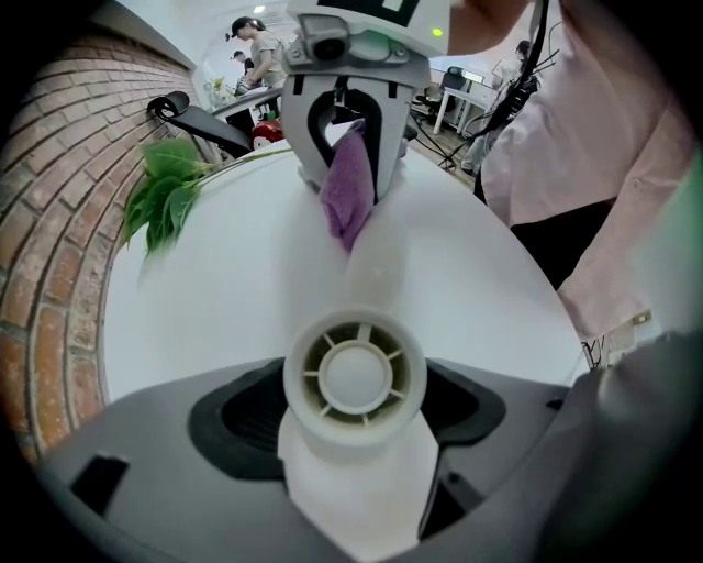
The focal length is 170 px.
[request] For this image, determine the depth of the surface at <433, 252>. Report lengths in cm.
[reply] 14.2 cm.
[request] What is the depth value of the surface at <462, 173> in cm?
[reply] 119.4 cm.
[request] In this image, which is closer: the surface at <354, 316> or the surface at <425, 262>?
[reply] The surface at <354, 316>.
[request] quick q: the surface at <299, 153> under 5 cm from the cam?
[reply] Nope.
[request] The surface at <291, 198> — depth in cm?
[reply] 16.7 cm.
[request] What's the range from the camera to the surface at <464, 235> in cm?
[reply] 15.1 cm.
